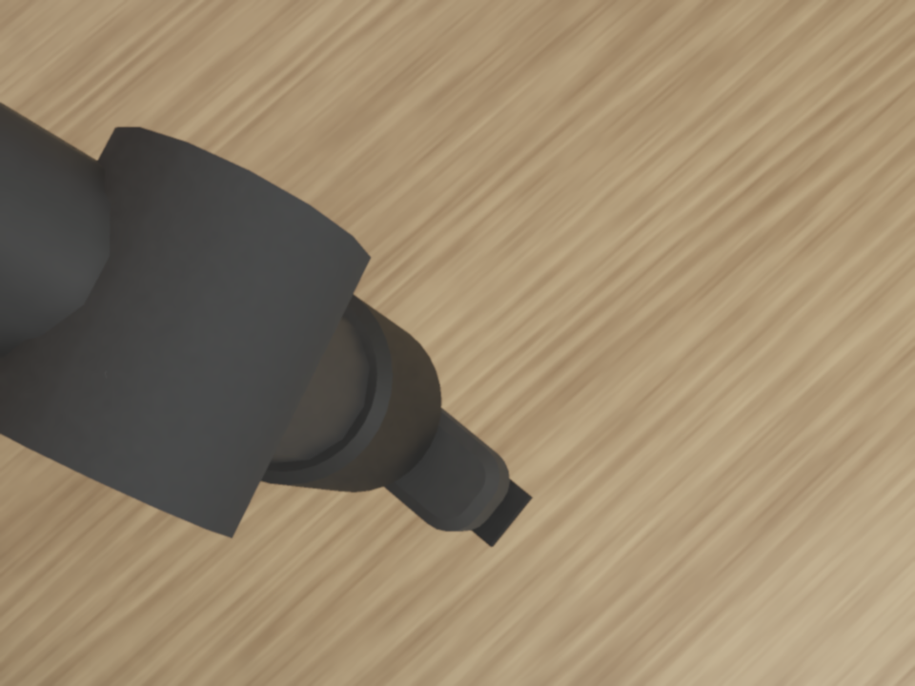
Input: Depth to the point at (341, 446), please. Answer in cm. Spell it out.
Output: thirty-one centimetres
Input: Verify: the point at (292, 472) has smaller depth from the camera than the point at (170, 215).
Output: no
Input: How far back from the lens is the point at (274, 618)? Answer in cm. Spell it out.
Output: sixty centimetres
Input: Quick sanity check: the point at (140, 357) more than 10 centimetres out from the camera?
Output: yes
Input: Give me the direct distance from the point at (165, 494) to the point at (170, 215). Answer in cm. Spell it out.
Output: five centimetres
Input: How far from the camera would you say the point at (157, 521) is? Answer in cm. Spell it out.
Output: sixty-one centimetres
